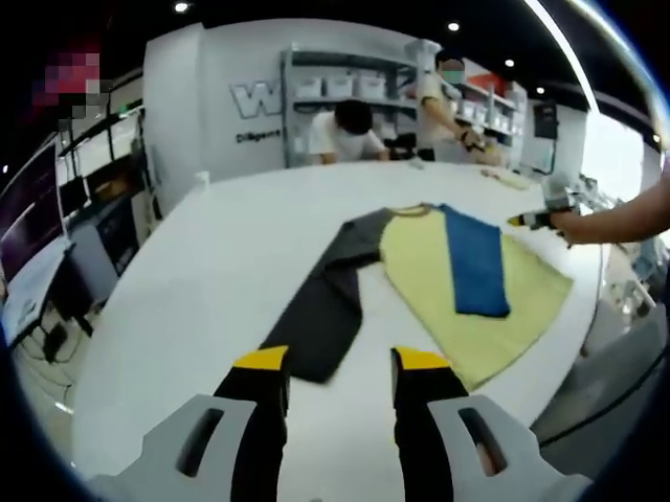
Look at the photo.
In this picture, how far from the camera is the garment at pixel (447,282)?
31.0 cm
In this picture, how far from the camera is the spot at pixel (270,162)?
245.5 cm
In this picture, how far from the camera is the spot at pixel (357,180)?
82.2 cm
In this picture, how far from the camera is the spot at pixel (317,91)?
176.0 cm
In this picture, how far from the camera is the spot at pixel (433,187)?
75.9 cm
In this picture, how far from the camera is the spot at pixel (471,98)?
256.0 cm
